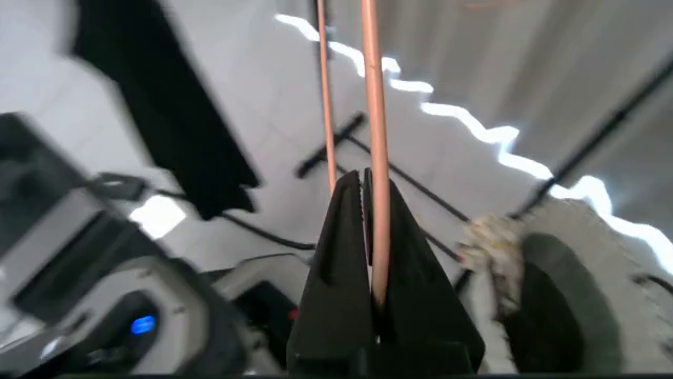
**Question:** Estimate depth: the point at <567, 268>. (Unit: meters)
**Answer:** Around 0.840 meters

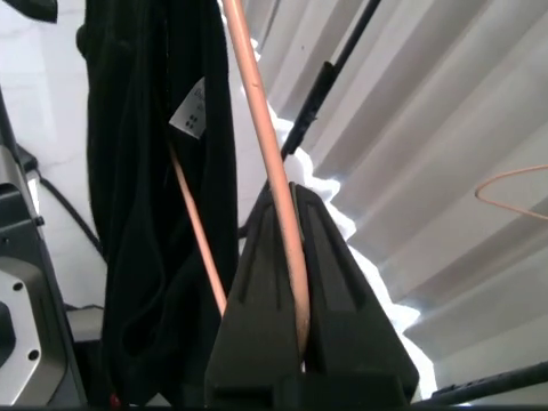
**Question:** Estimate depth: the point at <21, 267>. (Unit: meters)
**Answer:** Around 0.310 meters

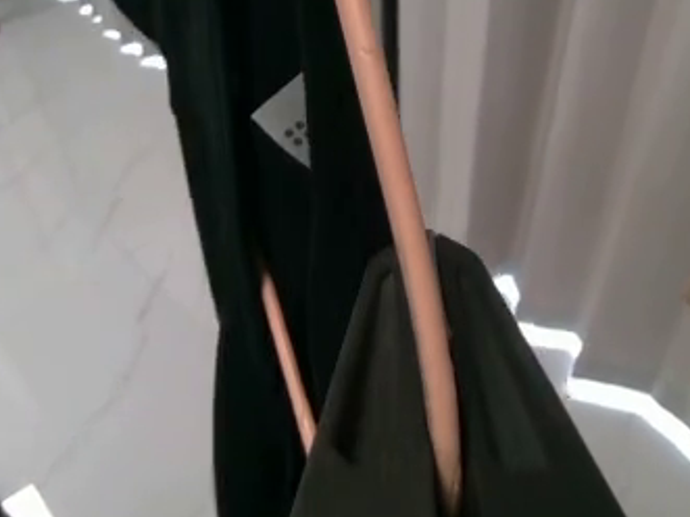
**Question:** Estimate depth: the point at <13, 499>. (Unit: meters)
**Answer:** Around 1.322 meters

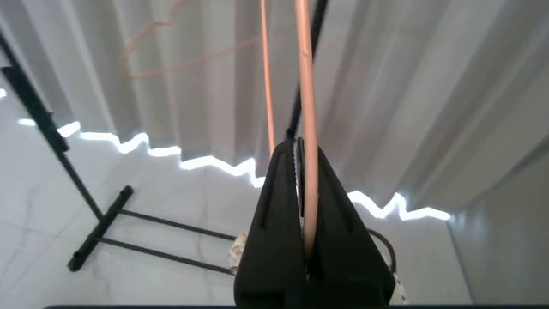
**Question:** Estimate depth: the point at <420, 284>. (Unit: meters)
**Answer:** Around 1.195 meters

